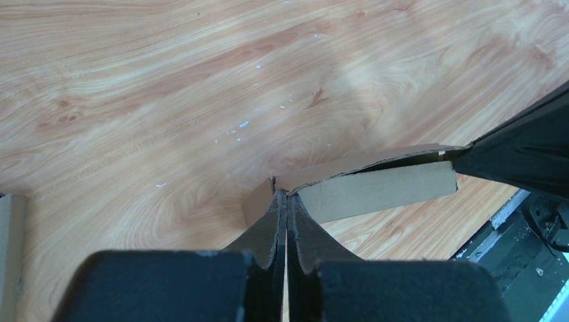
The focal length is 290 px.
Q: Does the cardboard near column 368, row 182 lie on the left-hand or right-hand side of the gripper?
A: right
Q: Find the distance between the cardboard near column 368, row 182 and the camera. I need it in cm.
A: ~16.8 centimeters
